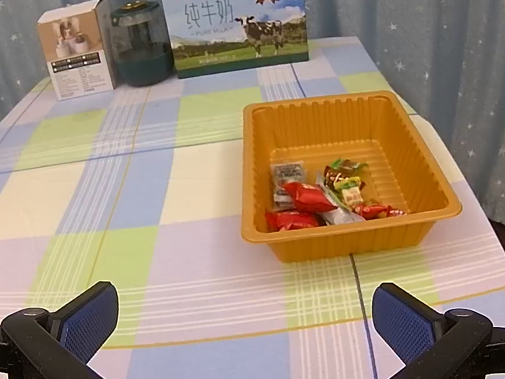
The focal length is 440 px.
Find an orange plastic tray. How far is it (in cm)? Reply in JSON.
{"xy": [371, 128], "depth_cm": 61.1}
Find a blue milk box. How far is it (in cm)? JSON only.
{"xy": [232, 14], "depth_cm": 81.6}
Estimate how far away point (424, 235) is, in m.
0.431
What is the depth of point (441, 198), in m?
0.417
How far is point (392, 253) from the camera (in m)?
0.445
